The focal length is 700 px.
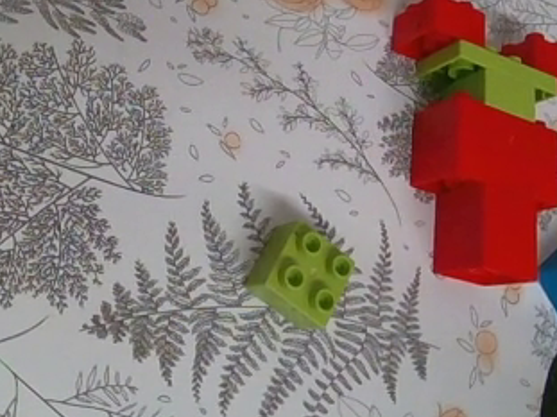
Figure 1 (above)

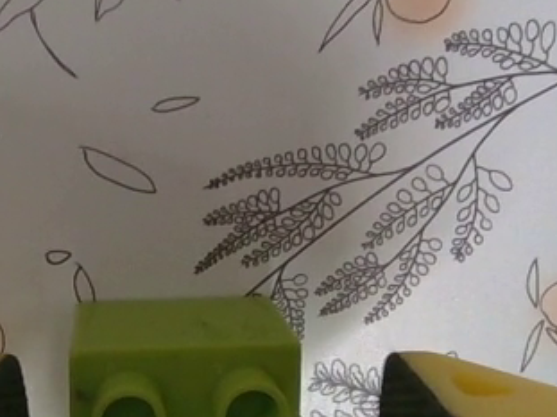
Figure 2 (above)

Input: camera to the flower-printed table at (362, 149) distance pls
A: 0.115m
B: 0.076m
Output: A
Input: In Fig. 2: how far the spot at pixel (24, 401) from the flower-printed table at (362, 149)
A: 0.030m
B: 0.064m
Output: B
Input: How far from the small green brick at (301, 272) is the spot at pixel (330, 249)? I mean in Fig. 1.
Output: 0.019m
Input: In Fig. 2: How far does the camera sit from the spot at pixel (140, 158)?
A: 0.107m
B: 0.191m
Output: A
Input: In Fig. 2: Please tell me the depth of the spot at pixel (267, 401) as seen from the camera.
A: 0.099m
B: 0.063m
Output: A
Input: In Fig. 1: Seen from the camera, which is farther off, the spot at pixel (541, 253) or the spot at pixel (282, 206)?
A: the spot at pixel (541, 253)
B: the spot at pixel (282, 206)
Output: A
